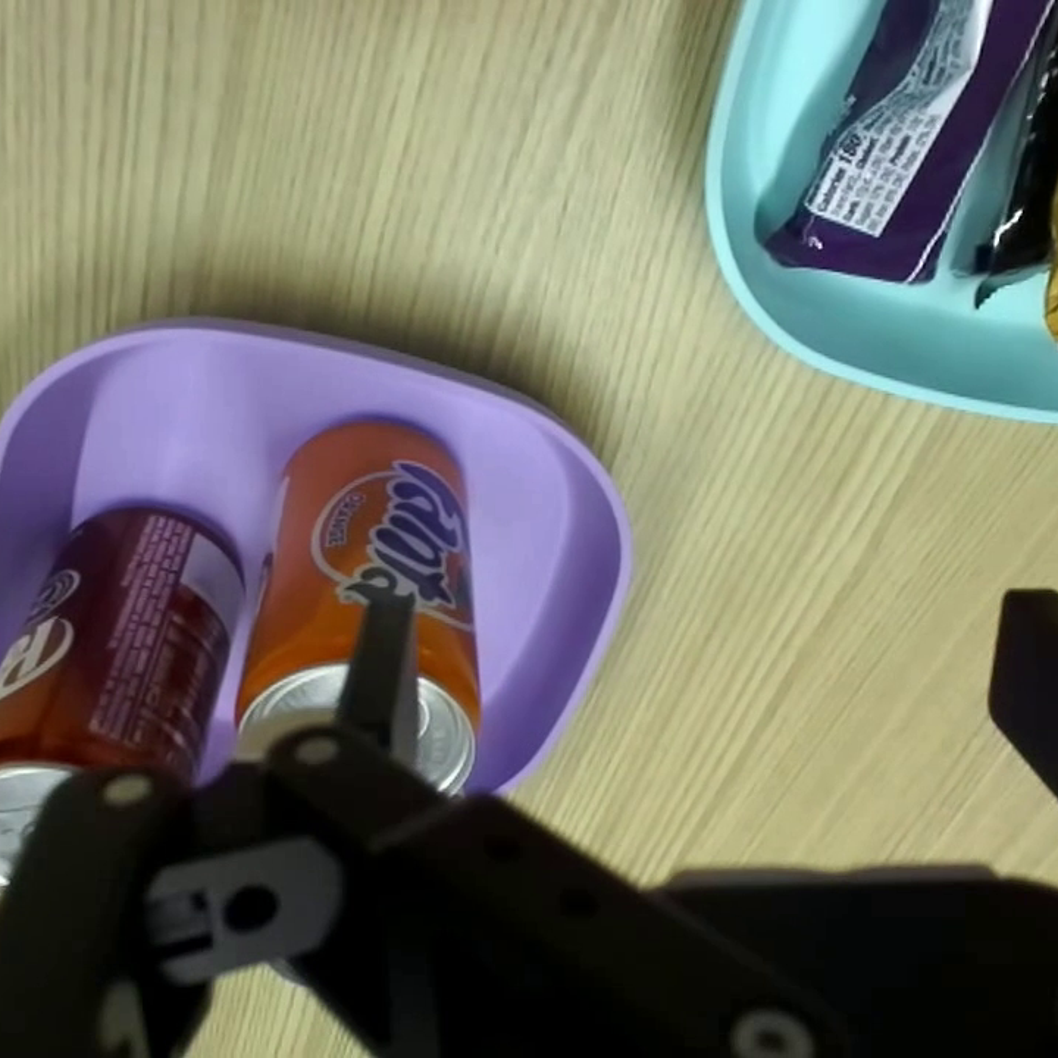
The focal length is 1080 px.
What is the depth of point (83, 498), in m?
0.330
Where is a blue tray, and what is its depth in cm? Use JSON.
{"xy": [889, 335], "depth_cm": 29.1}
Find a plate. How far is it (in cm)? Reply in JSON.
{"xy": [165, 420], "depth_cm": 31.5}
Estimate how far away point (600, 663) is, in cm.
38.5
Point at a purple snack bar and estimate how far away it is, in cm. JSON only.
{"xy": [948, 49], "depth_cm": 24.5}
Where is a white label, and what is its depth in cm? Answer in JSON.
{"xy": [877, 156], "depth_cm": 25.9}
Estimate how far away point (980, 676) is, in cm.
39.3
